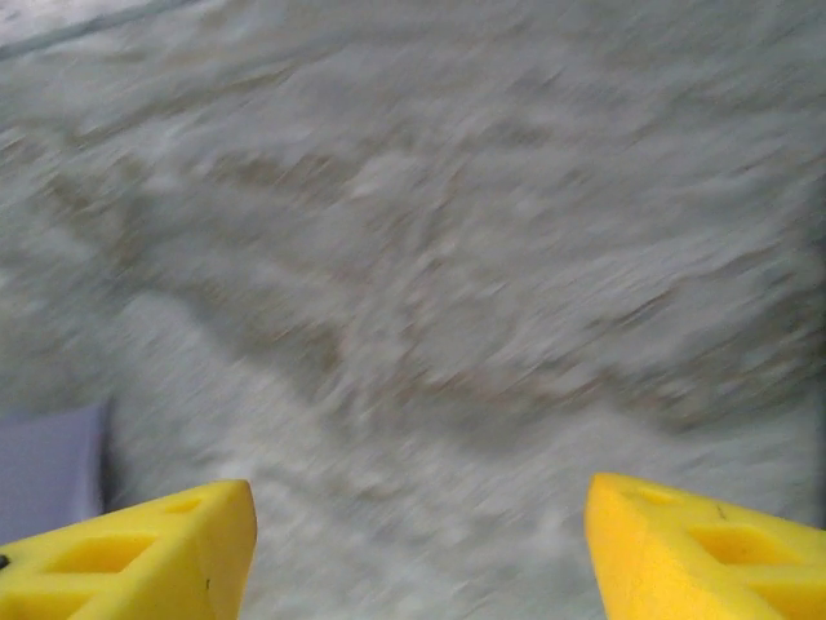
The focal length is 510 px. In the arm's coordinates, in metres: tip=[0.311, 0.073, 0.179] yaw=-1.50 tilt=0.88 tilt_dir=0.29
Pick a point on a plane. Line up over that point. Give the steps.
Plane: pixel (50, 470)
Spot straight below the gripper: (509, 518)
Error right in the image ≈ -0.277 m
Error up in the image ≈ 0.032 m
Image right, in the arm's axes = (cos(yaw), sin(yaw)) = (cos(-1.50), sin(-1.50)) = (0.071, -0.997)
Image up, in the arm's axes = (-sin(yaw), cos(yaw)) = (0.997, 0.071)
Move = error right × image right + error up × image up = -0.277 × (0.071, -0.997) + 0.032 × (0.997, 0.071) = (0.012, 0.278) m
Target = tip + move = (0.311, 0.073) + (0.012, 0.278) = (0.323, 0.351) m
Length of the move = √(0.012² + 0.278²) = 0.278 m
Already lined up (within 0.02 m)? 0.278 ≥ 0.02, so no
